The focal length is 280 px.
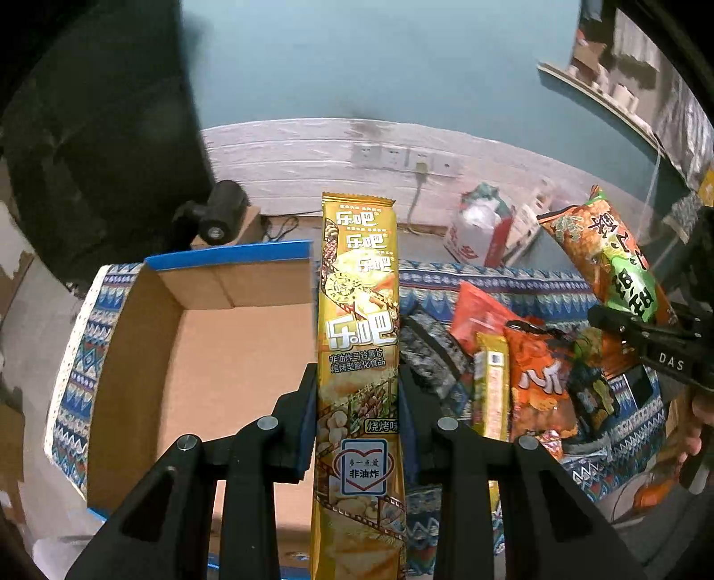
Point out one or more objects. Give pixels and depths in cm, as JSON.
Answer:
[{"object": "thin yellow packet", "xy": [491, 383], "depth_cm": 26.5}, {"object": "long yellow snack packet", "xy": [359, 312], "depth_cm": 11.8}, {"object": "orange bag", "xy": [540, 383], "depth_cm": 24.9}, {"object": "open cardboard box", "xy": [214, 357], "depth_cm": 31.5}, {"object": "blue patterned cloth", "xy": [512, 280], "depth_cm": 38.6}, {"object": "dark packet", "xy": [428, 352], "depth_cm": 28.2}]

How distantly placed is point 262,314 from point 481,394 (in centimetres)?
29.1

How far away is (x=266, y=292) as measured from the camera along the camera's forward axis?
337mm

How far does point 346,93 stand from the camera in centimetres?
60.1

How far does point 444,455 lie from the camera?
2.66 inches

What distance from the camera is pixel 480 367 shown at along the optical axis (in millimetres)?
288

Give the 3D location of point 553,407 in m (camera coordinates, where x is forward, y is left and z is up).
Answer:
(0.234, -0.226, -0.121)

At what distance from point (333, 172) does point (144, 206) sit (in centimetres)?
58.8

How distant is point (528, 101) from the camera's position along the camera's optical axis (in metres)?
0.523

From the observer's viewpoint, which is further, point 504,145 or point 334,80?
point 504,145

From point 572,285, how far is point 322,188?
0.792 meters

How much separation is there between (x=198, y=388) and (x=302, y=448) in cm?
28.6

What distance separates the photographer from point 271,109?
63.5 centimetres

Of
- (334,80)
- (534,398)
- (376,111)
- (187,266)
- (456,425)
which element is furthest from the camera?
(376,111)

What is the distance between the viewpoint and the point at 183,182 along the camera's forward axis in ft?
2.185

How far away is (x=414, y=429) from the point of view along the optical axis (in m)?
0.077

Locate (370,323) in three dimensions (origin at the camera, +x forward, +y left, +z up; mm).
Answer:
(116, -7, -10)

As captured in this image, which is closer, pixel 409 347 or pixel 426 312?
pixel 409 347
